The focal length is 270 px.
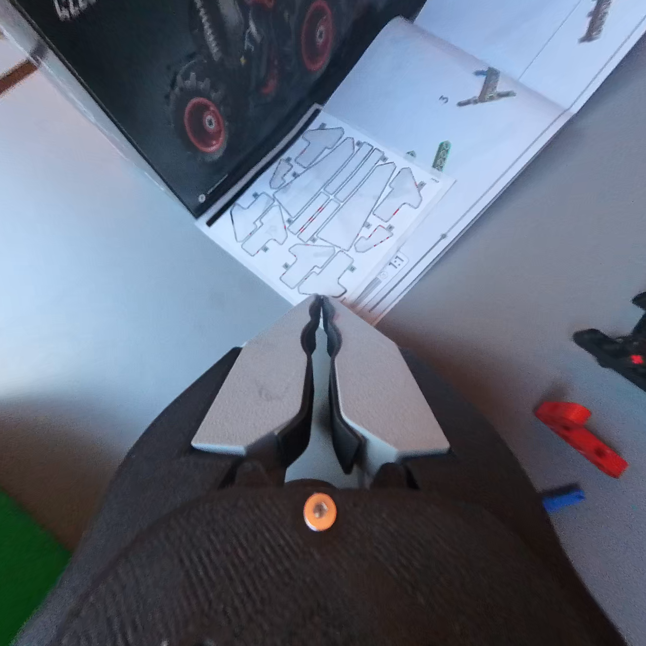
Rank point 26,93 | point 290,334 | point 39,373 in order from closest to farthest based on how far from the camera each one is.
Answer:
point 290,334 → point 39,373 → point 26,93

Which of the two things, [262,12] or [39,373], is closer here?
[262,12]

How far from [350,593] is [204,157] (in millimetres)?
185

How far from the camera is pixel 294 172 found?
17.7cm

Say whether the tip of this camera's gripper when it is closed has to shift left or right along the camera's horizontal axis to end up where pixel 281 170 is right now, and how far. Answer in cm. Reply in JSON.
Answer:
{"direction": "left", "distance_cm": 2.7}

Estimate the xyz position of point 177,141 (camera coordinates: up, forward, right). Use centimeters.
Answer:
(9.0, 13.4, -7.2)

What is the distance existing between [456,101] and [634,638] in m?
0.29

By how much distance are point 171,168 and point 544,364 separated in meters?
0.22

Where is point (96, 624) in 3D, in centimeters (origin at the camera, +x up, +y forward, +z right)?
(-4.2, 3.8, -3.2)

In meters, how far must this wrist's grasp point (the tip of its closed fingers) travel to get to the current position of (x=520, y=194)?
0.14

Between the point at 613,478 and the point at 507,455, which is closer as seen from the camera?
the point at 507,455

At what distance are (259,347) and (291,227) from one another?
0.10 m

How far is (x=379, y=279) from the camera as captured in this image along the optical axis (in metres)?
0.16

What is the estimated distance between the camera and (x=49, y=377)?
0.16 metres

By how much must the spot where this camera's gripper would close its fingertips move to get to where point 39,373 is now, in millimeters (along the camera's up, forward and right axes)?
(-45, 9, -168)

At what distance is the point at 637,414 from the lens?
0.13 meters

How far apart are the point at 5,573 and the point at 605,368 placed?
276 mm

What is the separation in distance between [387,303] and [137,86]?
146 millimetres

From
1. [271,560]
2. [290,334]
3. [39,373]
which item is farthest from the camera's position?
[39,373]

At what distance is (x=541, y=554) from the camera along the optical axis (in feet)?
0.16

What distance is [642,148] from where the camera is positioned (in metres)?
0.16

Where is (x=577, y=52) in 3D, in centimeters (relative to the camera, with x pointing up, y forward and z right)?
(18.0, 18.0, 16.9)

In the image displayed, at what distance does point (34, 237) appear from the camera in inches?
7.29

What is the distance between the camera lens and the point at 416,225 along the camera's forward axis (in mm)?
161

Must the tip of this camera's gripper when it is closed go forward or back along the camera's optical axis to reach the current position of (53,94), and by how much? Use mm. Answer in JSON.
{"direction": "forward", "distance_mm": 65}

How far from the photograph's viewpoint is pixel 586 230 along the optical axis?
15.5 cm
